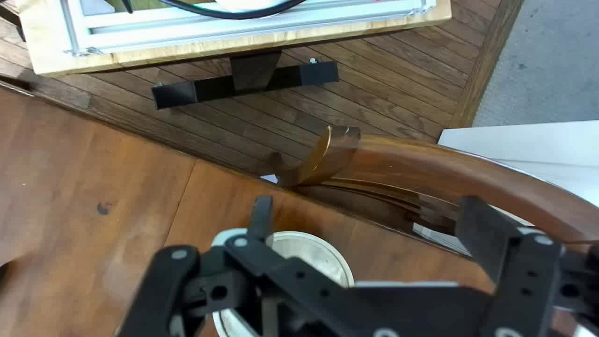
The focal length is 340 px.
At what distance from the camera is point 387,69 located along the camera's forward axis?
1387 mm

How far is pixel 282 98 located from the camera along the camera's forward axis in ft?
4.318

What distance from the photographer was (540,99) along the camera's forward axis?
59.09 inches

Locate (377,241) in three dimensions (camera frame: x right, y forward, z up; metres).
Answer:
(0.127, 0.571, -0.119)

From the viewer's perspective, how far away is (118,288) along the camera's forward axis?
0.513 meters

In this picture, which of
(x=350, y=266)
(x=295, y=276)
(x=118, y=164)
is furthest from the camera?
(x=350, y=266)

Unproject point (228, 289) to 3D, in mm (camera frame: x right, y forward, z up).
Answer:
(-24, 114, -40)

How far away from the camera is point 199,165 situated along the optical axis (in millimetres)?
516

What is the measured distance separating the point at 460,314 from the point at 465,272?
59.1 centimetres

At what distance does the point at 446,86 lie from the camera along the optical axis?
1.439 meters

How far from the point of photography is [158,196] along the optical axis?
51.1 centimetres

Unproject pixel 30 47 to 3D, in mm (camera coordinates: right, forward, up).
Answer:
(-359, 455, 163)

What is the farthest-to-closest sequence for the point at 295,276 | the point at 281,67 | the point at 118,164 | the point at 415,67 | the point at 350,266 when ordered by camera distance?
the point at 415,67 > the point at 281,67 > the point at 350,266 > the point at 118,164 > the point at 295,276

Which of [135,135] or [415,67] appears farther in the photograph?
[415,67]

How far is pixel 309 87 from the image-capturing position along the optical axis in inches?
52.48

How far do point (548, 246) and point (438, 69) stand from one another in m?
1.470

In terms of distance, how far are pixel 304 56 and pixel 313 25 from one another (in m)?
0.870

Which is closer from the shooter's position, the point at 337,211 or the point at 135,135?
the point at 135,135

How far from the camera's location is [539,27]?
147.5 cm

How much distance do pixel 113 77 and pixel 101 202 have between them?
883 mm

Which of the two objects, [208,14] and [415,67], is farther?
[415,67]

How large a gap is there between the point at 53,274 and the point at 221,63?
0.938m

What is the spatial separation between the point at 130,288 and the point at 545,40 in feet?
5.864
